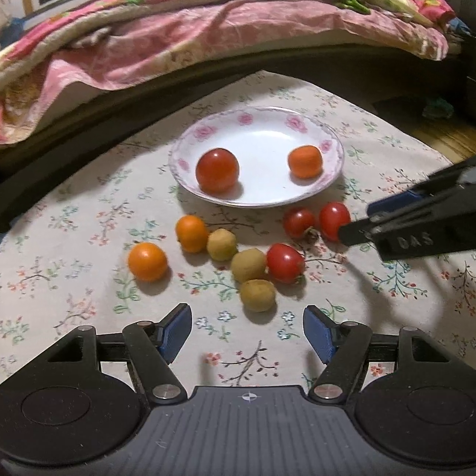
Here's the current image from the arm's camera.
Do you think the cloth at [59, 275] or the plate at [260, 136] is closer to the camera?
Options: the plate | the cloth
Answer: the cloth
need width of the small yellow fruit at [222, 243]
Options: 0.038 metres | 0.025 metres
Answer: 0.025 metres
Would a ruler show the small orange at [191, 230] as wider than 0.014 metres?
Options: No | Yes
Answer: Yes
